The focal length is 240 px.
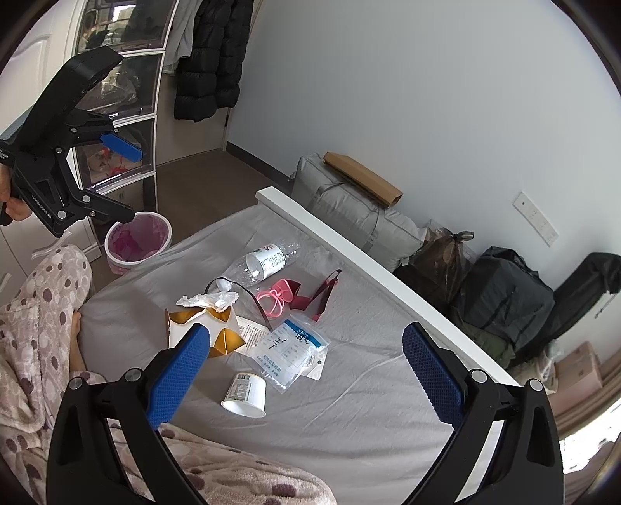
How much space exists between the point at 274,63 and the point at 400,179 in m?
1.120

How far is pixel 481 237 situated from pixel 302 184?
972mm

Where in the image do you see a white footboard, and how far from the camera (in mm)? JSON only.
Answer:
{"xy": [349, 249], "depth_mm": 637}

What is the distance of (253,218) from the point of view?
63.6cm

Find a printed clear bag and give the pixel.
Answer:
(293, 351)

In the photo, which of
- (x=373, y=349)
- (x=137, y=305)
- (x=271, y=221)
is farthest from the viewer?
(x=271, y=221)

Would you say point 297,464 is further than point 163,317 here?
No

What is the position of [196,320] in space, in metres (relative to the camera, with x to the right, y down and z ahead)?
(-0.193, 0.107, 0.384)

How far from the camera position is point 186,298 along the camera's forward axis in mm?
407

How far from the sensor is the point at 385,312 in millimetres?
555

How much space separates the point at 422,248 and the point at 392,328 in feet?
2.263

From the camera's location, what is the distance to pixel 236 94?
1295 mm

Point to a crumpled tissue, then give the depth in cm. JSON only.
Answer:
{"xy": [209, 300], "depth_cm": 40.6}

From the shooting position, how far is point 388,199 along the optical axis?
953 mm

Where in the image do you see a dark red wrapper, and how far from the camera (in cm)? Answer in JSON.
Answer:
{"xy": [324, 293], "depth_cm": 50.6}

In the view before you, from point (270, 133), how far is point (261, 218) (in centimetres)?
113.9

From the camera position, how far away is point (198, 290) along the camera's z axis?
450mm

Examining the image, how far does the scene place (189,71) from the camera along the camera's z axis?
87.3 centimetres

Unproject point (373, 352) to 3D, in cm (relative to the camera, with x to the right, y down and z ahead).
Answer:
(14.5, 19.8, 47.3)

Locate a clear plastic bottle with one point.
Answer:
(264, 264)

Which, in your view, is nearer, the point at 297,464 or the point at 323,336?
the point at 297,464

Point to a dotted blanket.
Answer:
(50, 310)

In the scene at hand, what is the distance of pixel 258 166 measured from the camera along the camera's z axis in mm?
1679
